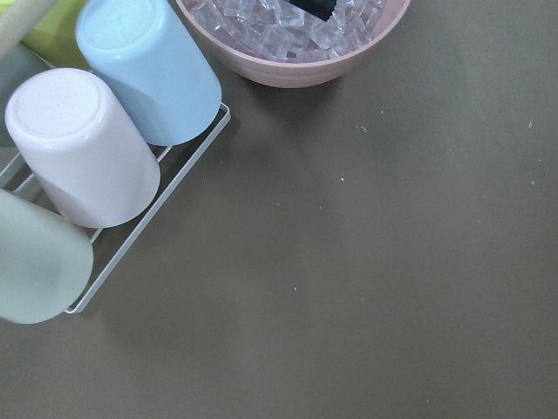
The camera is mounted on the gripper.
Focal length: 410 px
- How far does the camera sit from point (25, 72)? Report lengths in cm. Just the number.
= 25.9
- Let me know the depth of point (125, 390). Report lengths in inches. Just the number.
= 13.1
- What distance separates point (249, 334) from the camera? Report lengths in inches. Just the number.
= 13.6
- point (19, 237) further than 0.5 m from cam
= nope
